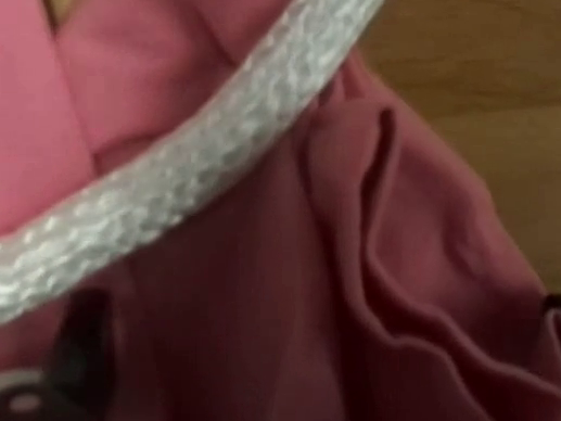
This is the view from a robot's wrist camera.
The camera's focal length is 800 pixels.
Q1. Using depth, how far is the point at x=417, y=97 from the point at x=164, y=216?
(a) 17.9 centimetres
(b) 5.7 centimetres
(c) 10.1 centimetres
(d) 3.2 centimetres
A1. b

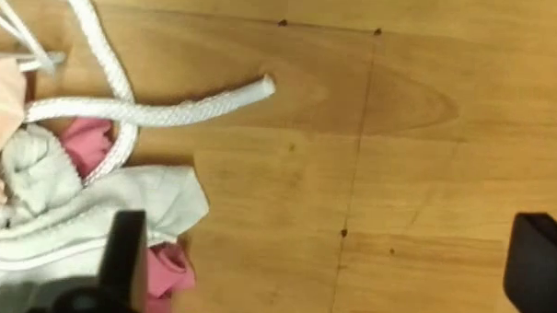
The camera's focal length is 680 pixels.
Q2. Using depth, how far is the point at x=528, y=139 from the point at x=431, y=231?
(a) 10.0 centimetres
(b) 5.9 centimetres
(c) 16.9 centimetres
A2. a

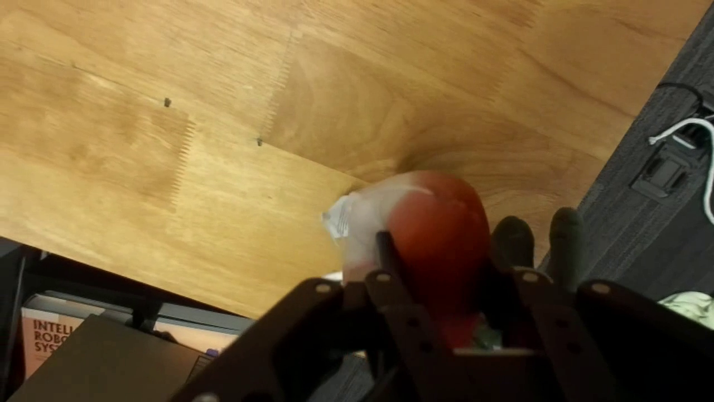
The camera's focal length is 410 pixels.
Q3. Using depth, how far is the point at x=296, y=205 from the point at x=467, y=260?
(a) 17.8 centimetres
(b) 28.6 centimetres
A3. a

